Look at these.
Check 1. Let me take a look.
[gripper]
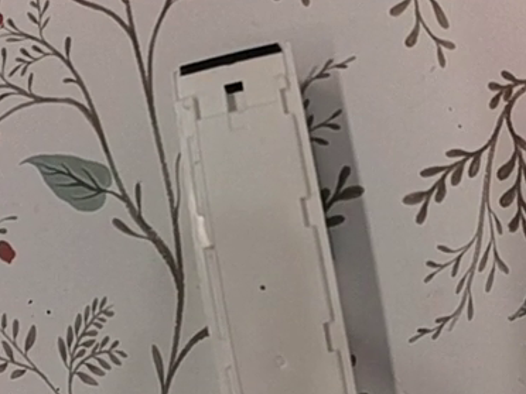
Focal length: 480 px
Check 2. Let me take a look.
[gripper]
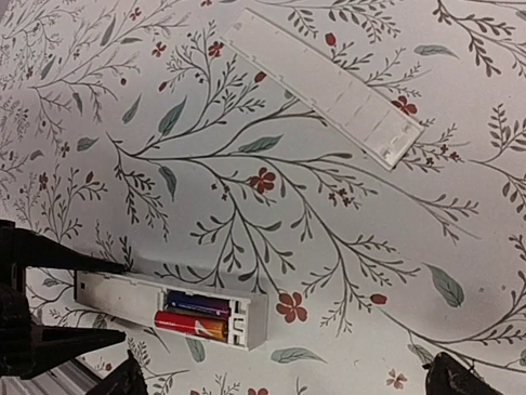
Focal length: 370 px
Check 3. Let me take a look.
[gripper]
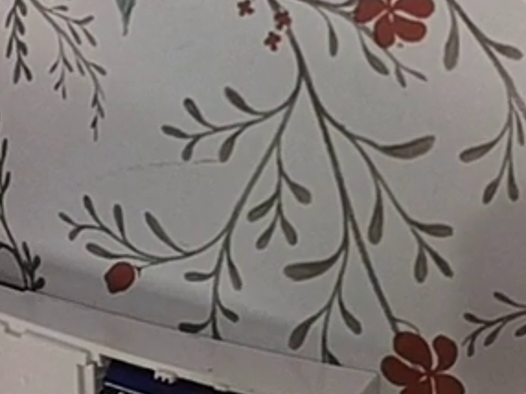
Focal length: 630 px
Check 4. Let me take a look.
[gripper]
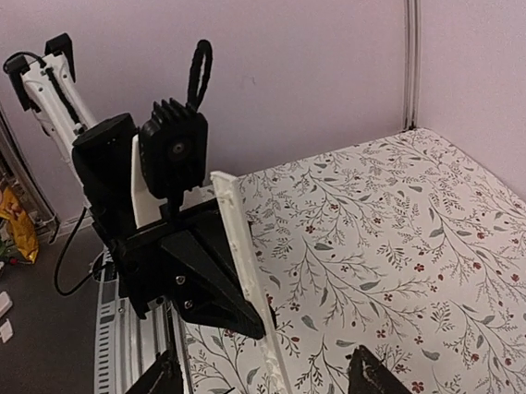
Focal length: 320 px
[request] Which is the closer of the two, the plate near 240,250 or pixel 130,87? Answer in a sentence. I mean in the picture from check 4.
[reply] That's the plate near 240,250.
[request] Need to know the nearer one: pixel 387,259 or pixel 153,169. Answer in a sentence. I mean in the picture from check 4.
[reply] Pretty sure it's pixel 153,169.
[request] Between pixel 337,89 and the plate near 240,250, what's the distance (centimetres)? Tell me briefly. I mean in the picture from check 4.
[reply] Best guess: 70.1 cm.
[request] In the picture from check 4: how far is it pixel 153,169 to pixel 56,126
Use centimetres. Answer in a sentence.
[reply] It comes to 22.6 cm.
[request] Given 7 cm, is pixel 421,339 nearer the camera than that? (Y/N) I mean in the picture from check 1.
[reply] N
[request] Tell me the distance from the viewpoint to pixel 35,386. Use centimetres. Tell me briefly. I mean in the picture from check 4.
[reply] Roughly 36.3 cm.
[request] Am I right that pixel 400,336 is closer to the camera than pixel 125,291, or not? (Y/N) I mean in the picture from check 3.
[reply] Y
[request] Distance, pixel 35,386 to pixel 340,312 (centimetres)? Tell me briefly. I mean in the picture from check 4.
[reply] About 51.7 cm, straight-line.
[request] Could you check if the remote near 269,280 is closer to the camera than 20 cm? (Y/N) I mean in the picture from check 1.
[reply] Y
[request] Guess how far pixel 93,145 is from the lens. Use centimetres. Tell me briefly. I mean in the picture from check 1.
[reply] About 13.7 cm.
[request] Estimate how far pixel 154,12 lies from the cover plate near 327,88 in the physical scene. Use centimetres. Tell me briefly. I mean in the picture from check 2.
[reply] About 18.2 cm, straight-line.
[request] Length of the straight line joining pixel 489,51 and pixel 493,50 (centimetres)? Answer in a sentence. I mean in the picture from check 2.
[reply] They're about 0.3 cm apart.
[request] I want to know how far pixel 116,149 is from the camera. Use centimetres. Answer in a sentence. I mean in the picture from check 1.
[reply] I'd estimate 13.6 cm.
